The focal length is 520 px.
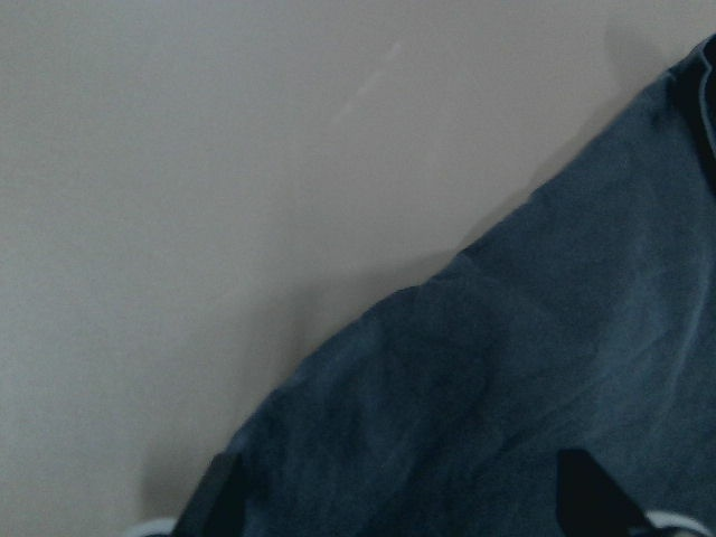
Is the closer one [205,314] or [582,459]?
[582,459]

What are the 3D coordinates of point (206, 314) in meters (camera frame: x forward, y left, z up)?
(0.179, 0.052, -0.015)

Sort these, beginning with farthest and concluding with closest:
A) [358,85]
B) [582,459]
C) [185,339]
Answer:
[358,85] → [185,339] → [582,459]

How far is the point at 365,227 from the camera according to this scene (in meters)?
0.201

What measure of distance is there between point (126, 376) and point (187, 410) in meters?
0.022

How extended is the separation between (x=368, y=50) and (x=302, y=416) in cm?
14.9

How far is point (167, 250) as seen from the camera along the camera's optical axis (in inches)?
6.80

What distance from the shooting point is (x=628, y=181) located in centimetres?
23.7

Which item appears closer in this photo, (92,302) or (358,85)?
(92,302)

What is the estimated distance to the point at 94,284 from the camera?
165 mm

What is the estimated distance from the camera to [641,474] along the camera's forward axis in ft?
0.718

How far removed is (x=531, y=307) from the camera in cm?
21.3

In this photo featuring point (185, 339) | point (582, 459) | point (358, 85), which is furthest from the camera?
point (358, 85)

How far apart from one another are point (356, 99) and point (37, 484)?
0.570 feet

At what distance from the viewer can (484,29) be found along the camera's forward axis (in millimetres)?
244

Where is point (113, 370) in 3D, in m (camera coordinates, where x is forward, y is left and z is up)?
(0.168, 0.079, -0.032)

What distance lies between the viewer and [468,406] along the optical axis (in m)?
0.202

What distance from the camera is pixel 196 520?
0.124 metres

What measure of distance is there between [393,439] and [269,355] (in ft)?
0.181

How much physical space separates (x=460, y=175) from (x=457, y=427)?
103 millimetres

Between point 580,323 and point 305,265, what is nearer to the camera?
point 305,265

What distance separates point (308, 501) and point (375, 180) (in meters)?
0.121

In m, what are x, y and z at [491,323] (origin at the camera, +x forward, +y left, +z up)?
(0.207, -0.053, -0.021)
